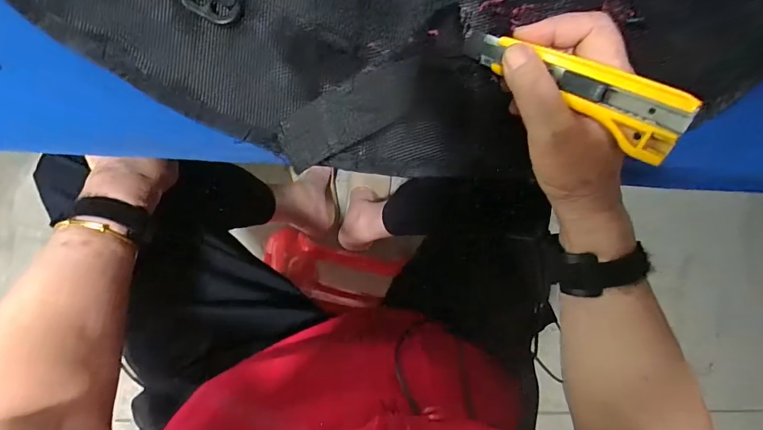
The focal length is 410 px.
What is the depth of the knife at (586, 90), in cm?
26.1
